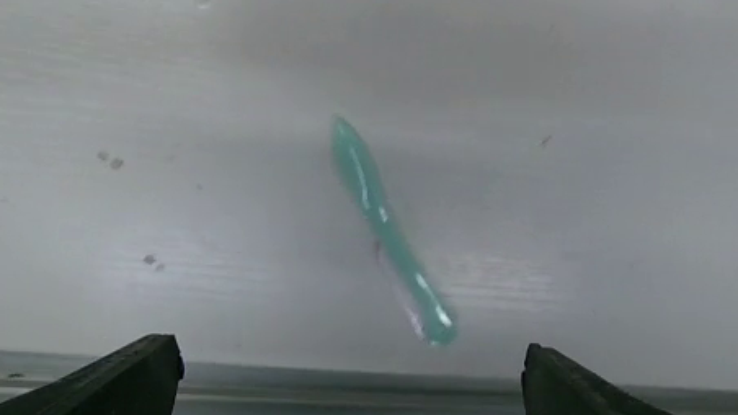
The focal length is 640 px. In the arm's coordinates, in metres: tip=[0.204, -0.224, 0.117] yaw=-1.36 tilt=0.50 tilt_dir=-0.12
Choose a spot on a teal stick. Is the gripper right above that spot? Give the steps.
Teal stick: pixel (356, 164)
Spot straight below the gripper: (308, 214)
Error right in the picture ≈ 0.019 m
Error up in the picture ≈ 0.020 m
Picture right, in the arm's axes = (cos(yaw), sin(yaw)) = (cos(-1.36), sin(-1.36)) = (0.209, -0.978)
Picture up, in the arm's axes = (-sin(yaw), cos(yaw)) = (0.978, 0.209)
Move = error right × picture right + error up × picture up = 0.019 × (0.209, -0.978) + 0.020 × (0.978, 0.209) = (0.024, -0.014) m
New position = tip + move = (0.204, -0.224) + (0.024, -0.014) = (0.228, -0.238) m
Length of the move = √(0.024² + (-0.014)²) = 0.028 m
Lined up (within 0.02 m)? 0.028 ≥ 0.02, so no
